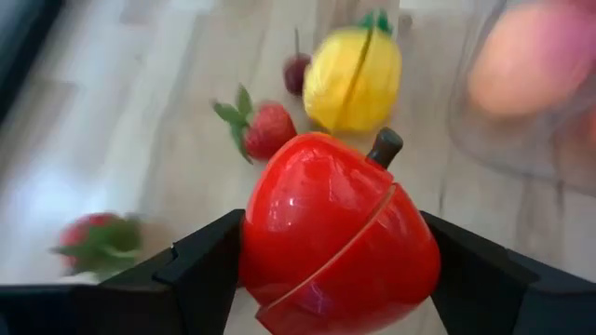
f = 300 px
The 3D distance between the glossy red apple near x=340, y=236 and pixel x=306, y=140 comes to 3 cm.
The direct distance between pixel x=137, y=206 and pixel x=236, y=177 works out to 6 cm.
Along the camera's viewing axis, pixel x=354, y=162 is 8 cm out.
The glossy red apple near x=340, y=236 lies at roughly 7 cm from the camera.
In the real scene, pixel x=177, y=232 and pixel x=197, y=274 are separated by 12 cm, point to point.
